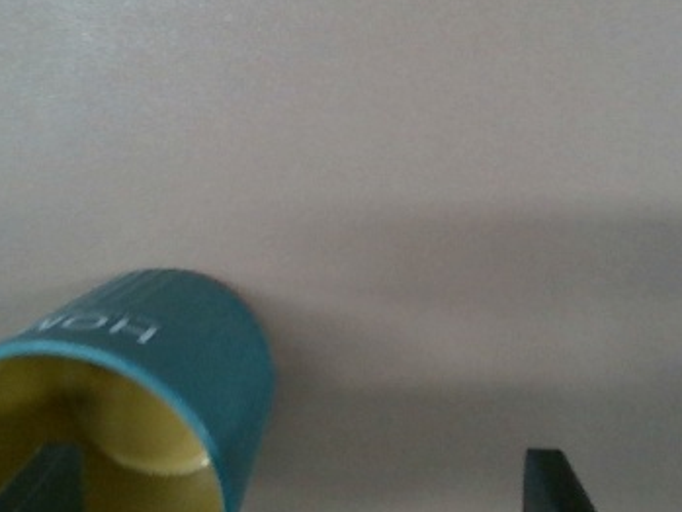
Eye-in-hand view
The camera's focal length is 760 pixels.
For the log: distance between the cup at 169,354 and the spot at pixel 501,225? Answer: Roughly 4.9 inches.
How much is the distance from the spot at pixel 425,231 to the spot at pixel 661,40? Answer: Best guess: 4.0 inches.
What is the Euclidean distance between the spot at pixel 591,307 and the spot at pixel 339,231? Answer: About 3.6 inches apart.
